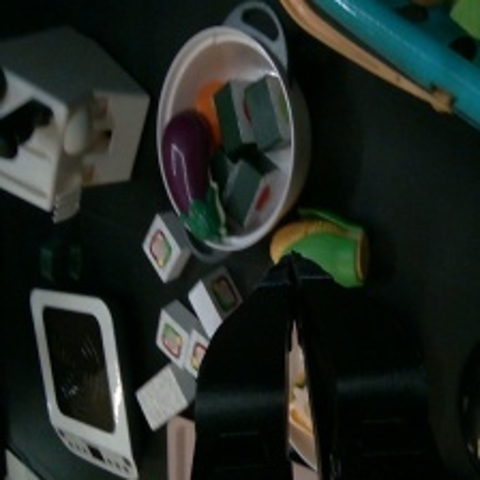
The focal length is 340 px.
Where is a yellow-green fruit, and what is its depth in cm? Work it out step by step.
Location: (318, 243)
Edge pixels: (280, 229), (367, 260)
Size in the image = sqrt((367 - 280)**2 + (260 - 229)**2) = 92 px
Real size ~ 6.3 cm
Depth = focal length * real size / size in the image = 340 * 6.3 / 92 = 23.3 cm
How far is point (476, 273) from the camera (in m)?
0.216
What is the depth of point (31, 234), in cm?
43.8
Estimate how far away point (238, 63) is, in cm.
24.2
